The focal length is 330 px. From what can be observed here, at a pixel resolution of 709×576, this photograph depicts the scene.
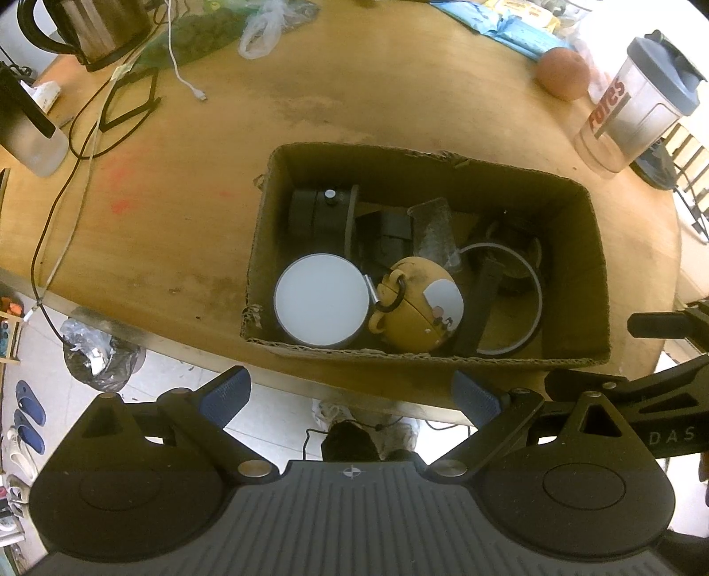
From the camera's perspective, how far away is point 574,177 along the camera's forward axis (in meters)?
0.29

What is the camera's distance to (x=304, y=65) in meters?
0.32

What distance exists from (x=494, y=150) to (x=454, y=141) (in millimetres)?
45

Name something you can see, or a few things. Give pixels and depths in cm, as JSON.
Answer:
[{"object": "round wooden table", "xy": [399, 97], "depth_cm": 31.0}]

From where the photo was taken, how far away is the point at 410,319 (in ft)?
0.59

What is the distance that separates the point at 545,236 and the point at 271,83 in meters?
0.33

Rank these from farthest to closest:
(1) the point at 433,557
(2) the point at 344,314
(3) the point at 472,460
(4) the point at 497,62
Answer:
1. (4) the point at 497,62
2. (2) the point at 344,314
3. (3) the point at 472,460
4. (1) the point at 433,557

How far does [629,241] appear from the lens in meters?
0.28

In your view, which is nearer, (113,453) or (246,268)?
(113,453)

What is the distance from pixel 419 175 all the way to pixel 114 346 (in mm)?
923

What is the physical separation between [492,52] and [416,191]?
32.9 centimetres

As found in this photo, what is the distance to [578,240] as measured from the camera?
0.21 m

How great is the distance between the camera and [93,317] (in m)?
0.25

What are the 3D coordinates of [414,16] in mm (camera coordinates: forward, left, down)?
(366, -97, -435)

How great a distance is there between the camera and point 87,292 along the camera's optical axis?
0.25 m

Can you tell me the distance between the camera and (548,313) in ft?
0.79

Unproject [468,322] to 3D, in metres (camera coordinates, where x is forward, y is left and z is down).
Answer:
(0.203, -0.074, 0.016)

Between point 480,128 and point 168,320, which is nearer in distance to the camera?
point 168,320
